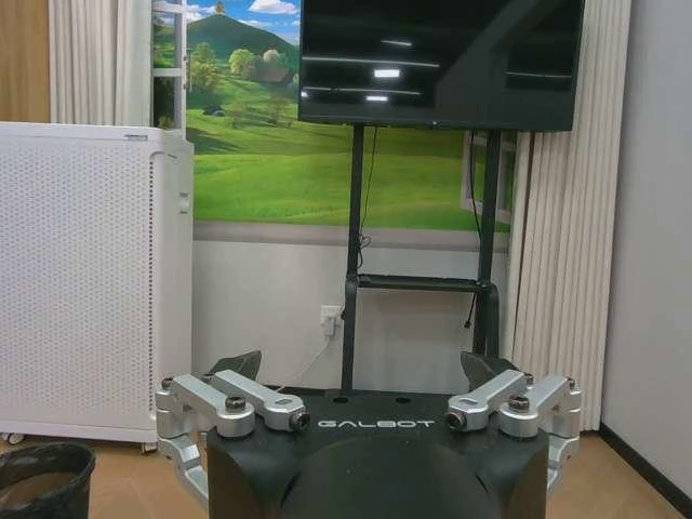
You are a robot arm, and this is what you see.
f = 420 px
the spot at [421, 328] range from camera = 71.9in
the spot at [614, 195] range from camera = 61.6in
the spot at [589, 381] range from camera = 64.2in
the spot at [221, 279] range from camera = 73.5in
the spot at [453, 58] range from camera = 57.6in
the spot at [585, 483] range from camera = 54.1in
